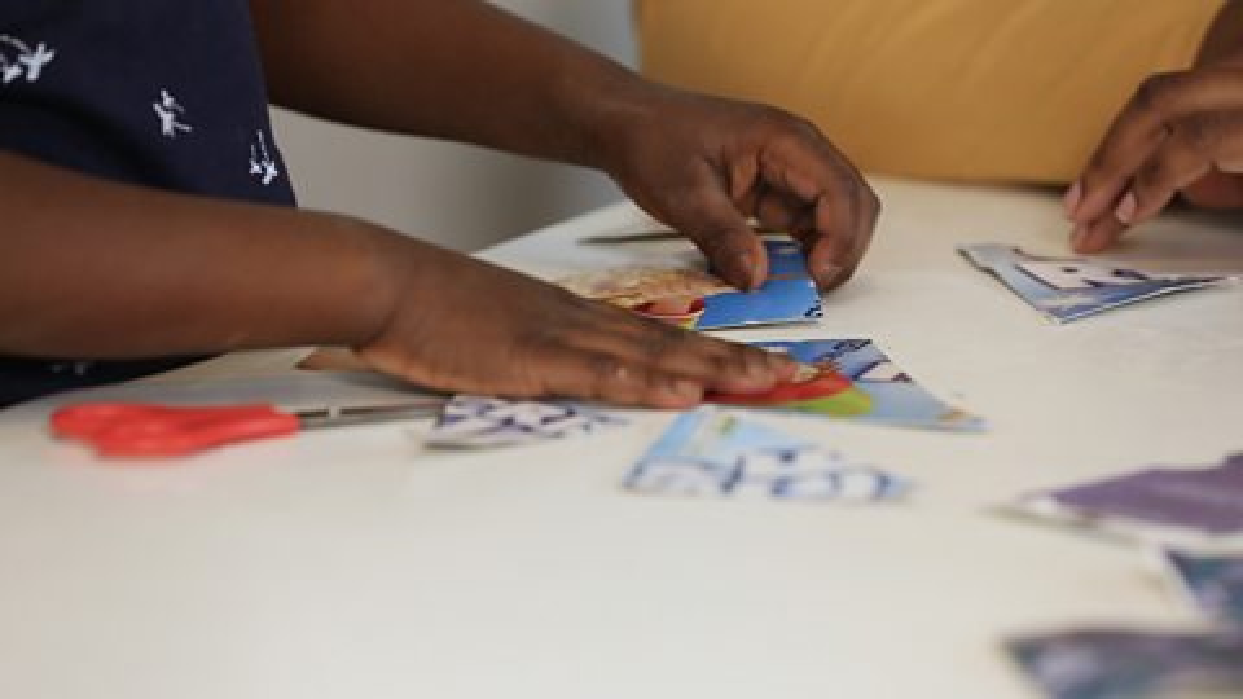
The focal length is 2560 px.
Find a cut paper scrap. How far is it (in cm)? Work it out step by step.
Location: (752, 464)
Edge pixels: (646, 454), (907, 485)
Size in pixels = sqrt((907 - 646)^2 + (485 - 454)^2) = 263 px
Physical size ≈ 8.3 cm
Depth = focal length * physical size / size in pixels = 2560 * 8.3 / 263 = 80.8 cm
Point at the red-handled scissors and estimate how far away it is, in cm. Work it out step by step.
Location: (208, 425)
Edge pixels: (53, 431), (441, 405)
Size in pixels = sqrt((441 - 53)^2 + (431 - 405)^2) = 389 px
Physical size ≈ 12.8 cm
Depth = focal length * physical size / size in pixels = 2560 * 12.8 / 389 = 84.2 cm
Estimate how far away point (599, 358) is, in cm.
86.6
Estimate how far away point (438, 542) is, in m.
0.76
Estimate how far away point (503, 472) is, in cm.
81.2
